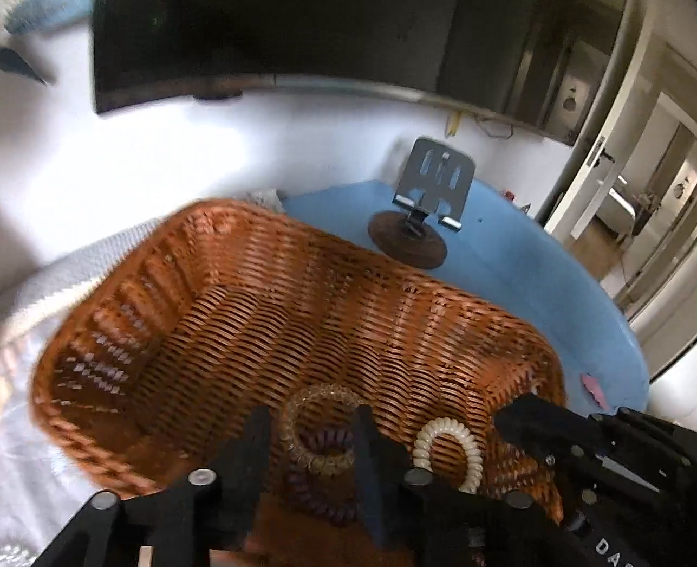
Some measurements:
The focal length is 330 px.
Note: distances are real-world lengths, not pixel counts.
* **the spot at (117, 94) to the spot at (491, 342) straight line:** 27 cm
* **the spot at (420, 503) distance from viewpoint:** 7 cm
* **more remote of the spot at (491, 342) and the spot at (363, 453):** The spot at (491, 342)
* **sensor-to-spot at (117, 94) distance:** 10 cm
* **lens-to-spot at (329, 504) distance:** 14 cm
* **depth reading for the spot at (125, 474):** 9 cm
